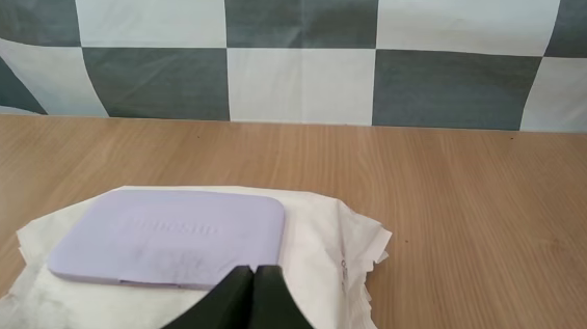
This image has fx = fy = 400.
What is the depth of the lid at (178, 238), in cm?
20.6
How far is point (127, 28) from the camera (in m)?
0.419
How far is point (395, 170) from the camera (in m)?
0.368
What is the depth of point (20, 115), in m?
0.465
